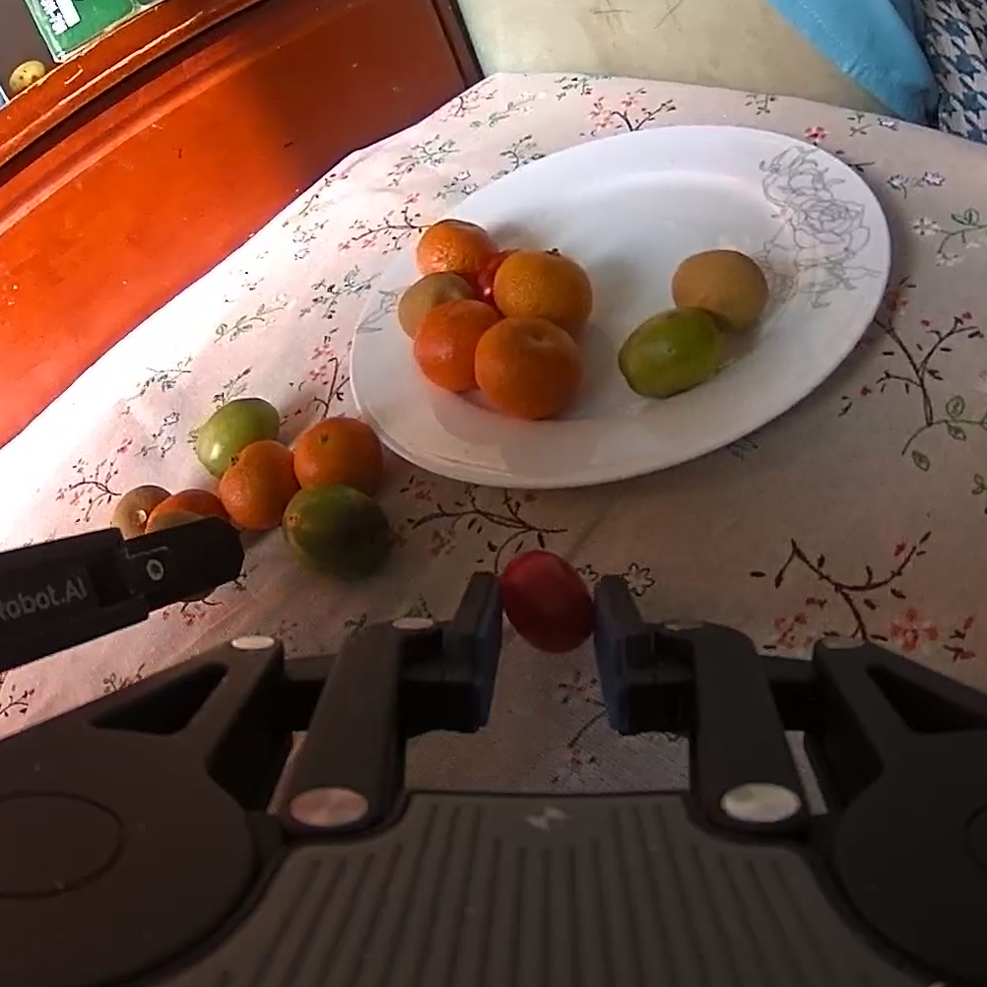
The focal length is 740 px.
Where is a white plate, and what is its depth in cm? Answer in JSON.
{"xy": [627, 203], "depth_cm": 30.5}
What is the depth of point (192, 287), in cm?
42.1
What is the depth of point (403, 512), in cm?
22.9
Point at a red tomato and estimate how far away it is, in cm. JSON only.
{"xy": [545, 594], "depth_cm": 13.3}
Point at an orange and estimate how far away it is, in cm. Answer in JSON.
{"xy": [529, 363], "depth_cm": 21.6}
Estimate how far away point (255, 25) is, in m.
0.389
